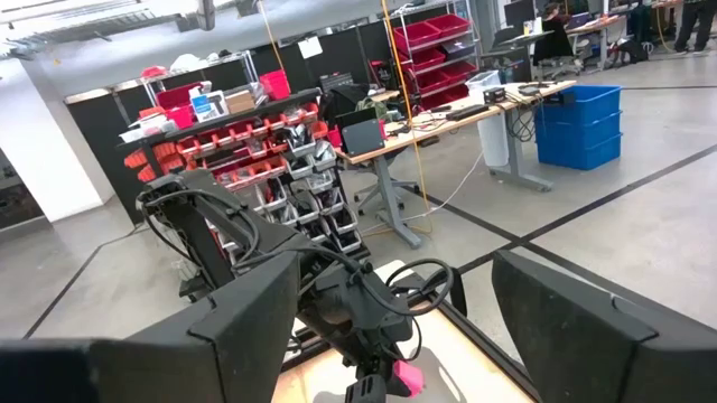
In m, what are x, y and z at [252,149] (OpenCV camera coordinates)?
(-0.646, -0.324, 2.171)

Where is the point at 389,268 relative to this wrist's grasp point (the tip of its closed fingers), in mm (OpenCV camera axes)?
(65, 147, 807)

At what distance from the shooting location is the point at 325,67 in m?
4.907

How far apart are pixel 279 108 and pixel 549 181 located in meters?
2.202

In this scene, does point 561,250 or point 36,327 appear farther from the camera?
point 36,327

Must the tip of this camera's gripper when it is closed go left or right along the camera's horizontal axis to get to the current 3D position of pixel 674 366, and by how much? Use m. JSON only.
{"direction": "right", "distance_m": 0.034}

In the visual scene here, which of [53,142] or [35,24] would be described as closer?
[35,24]

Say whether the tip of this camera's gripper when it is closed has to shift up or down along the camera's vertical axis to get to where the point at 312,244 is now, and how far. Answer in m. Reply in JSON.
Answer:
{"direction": "down", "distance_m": 0.035}

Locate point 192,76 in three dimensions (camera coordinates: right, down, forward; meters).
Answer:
(-1.604, -1.211, 3.423)

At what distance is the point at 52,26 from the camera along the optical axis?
3.943 m

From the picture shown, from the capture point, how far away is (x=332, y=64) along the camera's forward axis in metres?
4.913

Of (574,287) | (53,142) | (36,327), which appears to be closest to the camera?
(574,287)

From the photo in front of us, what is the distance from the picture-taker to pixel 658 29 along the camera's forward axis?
18.326 ft

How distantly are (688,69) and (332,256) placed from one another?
6575mm

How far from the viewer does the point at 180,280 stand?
9.674ft

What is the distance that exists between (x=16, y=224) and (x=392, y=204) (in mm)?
5342

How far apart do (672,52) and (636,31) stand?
653mm

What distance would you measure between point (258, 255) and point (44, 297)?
13.349 feet

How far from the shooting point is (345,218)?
244.7 centimetres

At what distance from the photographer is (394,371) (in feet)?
1.621

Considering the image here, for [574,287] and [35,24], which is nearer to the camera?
[574,287]

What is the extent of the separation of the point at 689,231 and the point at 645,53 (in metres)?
5.230

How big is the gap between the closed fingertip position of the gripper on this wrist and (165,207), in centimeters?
51.5

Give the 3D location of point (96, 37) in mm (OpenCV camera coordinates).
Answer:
(-3330, -2100, 4507)

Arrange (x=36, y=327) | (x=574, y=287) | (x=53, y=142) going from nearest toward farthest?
(x=574, y=287) < (x=36, y=327) < (x=53, y=142)

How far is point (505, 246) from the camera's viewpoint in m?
2.320

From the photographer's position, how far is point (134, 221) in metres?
4.372
